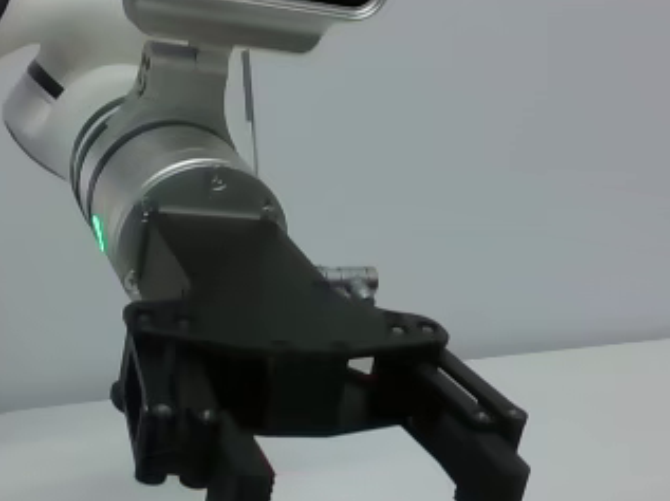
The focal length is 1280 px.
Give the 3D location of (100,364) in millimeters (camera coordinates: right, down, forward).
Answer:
(-158, 77, 855)

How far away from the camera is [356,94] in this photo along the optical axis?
865mm

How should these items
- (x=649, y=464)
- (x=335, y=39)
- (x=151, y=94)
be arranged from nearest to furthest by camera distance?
(x=151, y=94) → (x=649, y=464) → (x=335, y=39)

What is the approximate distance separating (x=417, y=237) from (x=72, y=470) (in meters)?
0.292

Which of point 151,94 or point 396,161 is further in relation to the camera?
point 396,161

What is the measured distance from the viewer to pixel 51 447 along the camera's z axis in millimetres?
779

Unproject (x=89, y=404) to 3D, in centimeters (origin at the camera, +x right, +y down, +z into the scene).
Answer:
(-16.6, 10.5, 85.9)

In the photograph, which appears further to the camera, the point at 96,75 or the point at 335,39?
the point at 335,39

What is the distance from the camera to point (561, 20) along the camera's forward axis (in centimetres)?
89.0

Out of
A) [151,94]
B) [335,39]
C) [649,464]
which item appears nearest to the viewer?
[151,94]

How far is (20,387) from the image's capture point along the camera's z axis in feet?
2.773

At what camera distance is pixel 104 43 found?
549 millimetres

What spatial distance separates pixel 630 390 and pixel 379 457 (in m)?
0.204

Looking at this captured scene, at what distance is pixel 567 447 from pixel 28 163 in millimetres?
382

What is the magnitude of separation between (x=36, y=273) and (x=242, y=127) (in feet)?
0.545

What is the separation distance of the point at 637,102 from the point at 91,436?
1.449ft

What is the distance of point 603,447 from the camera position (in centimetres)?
74.2

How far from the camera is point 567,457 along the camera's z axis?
72.8cm

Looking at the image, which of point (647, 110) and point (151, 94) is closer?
point (151, 94)

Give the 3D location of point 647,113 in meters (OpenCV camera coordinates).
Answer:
(0.220, -0.097, 0.916)

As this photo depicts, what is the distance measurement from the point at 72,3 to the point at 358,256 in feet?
1.253

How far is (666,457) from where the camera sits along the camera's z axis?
72.5 cm

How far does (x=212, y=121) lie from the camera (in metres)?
0.501
